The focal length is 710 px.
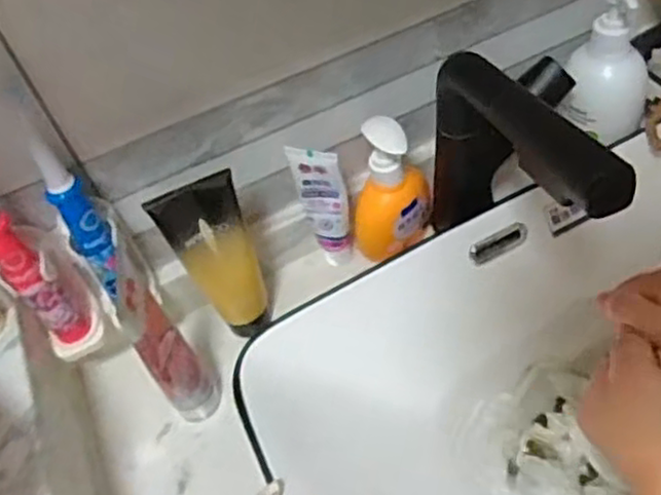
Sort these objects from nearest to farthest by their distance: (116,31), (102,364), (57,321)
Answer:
(116,31) → (57,321) → (102,364)

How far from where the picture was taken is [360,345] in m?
0.531

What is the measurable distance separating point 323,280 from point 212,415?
0.471 ft

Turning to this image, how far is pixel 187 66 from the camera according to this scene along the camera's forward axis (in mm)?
461

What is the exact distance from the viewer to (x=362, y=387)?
0.529 m

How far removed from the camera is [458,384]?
563 millimetres

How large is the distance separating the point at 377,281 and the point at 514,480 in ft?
0.568

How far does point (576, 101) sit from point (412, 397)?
0.269m

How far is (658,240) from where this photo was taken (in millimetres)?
575

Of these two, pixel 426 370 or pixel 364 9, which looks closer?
pixel 364 9

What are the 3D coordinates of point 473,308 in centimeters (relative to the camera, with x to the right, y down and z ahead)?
(11.3, 4.8, 56.4)

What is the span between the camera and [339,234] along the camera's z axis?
1.887 ft

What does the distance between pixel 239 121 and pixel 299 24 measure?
0.271ft

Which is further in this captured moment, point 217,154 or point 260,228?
point 260,228

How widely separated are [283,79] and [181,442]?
0.891 feet

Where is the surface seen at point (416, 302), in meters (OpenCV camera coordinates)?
(0.066, 0.042, 0.545)

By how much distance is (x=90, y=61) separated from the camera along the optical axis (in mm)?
427

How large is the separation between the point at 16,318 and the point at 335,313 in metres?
0.216

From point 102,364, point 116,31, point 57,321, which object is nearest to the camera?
point 116,31

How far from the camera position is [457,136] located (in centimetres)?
50.7

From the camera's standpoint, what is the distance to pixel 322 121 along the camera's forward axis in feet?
1.774

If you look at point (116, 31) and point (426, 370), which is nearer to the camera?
point (116, 31)

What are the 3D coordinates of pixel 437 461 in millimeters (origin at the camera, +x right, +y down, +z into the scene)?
(78, 154, 526)
